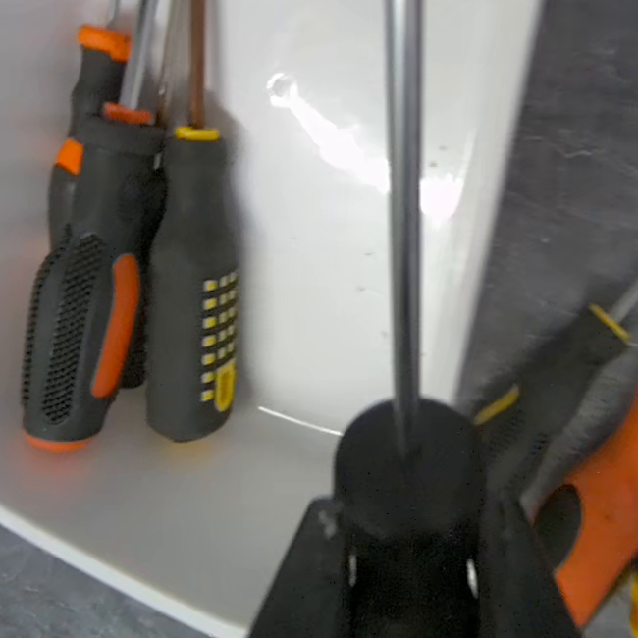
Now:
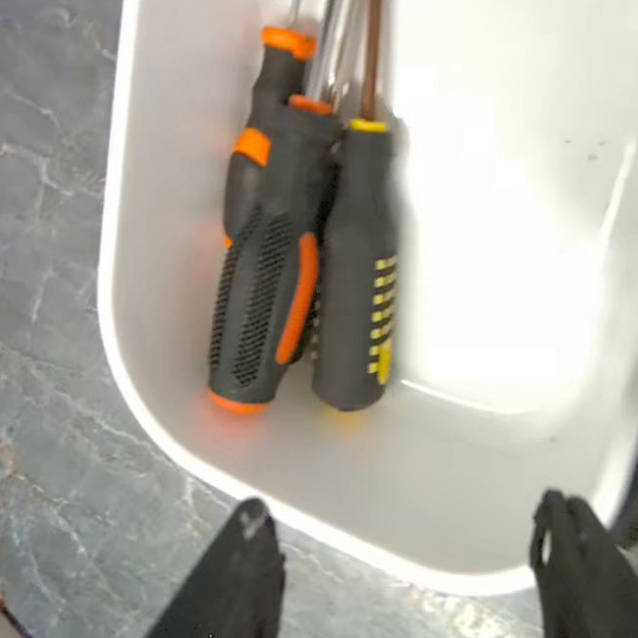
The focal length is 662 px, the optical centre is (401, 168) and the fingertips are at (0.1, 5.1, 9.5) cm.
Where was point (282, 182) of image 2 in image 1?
[92, 201]
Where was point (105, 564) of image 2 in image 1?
out of view
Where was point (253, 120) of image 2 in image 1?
[73, 128]
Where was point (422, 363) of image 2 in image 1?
[271, 382]
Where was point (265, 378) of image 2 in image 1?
[81, 414]
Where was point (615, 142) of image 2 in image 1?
[456, 146]
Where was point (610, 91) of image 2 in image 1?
[450, 89]
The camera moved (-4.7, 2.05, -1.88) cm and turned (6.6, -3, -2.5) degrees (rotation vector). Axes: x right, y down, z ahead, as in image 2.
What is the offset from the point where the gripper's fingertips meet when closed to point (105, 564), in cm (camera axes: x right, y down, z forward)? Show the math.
In image 1: out of view, so can't triangulate
Depth ≈ 26.6 cm
Right of the camera ≈ -12.0 cm
Down from the camera ≈ 14.9 cm
From the fingertips = (right, down, depth) − fingertips = (-12.0, 14.9, 26.6) − (0.1, 5.1, 9.5) = (-12.1, 9.8, 17.1) cm
Between the fingers? no
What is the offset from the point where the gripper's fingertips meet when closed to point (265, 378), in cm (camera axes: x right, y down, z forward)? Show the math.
In image 1: (81, 414)
Lens distortion: small
Without the rotation = (81, 414) rotated by (-6.6, 3, 2.5) degrees = (96, 483)
Parallax in x = 96 − 265 = -169 px
Pixels from centre = 96 − 401 = -305 px
Depth = (focal length × move right − pixels from centre × move ahead) / parallax = (662 × (-4.7) − (-305) × (-1.88)) / (-169) = (-3111.4 − 573.4) / (-169) = -3684.8 / (-169) = 21.8 cm
Right of the camera ≈ -4.5 cm
Down from the camera ≈ 6.4 cm
From the fingertips = (right, down, depth) − fingertips = (-4.5, 6.4, 21.8) − (0.1, 5.1, 9.5) = (-4.6, 1.3, 12.3) cm
Between the fingers? no
